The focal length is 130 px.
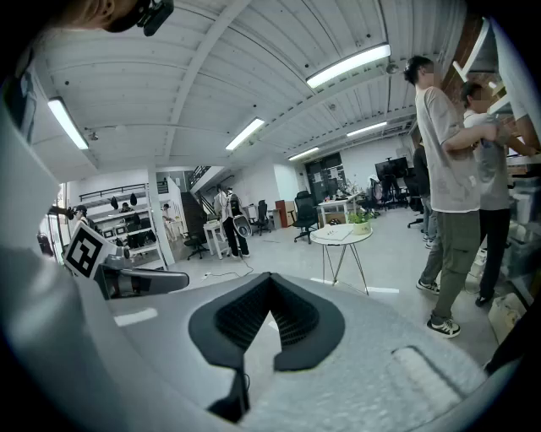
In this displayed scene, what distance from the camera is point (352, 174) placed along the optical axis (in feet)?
14.322

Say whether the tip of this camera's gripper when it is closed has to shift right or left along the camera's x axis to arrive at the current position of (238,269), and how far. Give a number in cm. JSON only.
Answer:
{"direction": "left", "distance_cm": 51.2}

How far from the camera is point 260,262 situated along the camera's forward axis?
6.912 ft

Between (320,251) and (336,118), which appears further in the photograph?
(336,118)

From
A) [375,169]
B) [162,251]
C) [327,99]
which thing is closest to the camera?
[327,99]

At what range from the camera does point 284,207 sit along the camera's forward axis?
4330 millimetres

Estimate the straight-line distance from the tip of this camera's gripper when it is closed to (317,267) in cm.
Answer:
177.7

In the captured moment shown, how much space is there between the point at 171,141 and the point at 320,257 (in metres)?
3.521

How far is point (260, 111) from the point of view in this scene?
86.46 inches

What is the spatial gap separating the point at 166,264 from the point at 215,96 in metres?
3.731

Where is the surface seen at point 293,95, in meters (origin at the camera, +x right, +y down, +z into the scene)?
(0.427, -2.040, 1.865)

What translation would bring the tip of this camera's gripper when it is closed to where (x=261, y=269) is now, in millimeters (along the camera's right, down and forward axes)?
(-125, 897, 1769)

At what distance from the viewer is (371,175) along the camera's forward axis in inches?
114.31

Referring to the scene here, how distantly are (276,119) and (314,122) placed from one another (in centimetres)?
108.7

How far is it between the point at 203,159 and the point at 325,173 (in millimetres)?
4468

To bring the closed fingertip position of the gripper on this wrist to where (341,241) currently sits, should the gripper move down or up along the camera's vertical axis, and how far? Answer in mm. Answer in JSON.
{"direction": "down", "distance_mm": 163}

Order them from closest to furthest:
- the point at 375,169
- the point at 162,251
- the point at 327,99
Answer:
the point at 327,99 → the point at 162,251 → the point at 375,169

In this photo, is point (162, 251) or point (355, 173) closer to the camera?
point (162, 251)

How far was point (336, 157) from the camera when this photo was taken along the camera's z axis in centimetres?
454.1

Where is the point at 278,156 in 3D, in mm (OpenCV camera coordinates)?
(316, -1956, 4640)

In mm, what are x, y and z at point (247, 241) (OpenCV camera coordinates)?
(-650, 950, 3558)

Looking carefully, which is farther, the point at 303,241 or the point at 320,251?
the point at 303,241

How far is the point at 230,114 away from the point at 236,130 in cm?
59.2

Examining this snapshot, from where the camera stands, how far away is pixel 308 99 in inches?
76.23

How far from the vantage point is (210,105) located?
169.3cm

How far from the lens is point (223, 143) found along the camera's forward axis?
311.1cm

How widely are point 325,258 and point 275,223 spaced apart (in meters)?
2.663
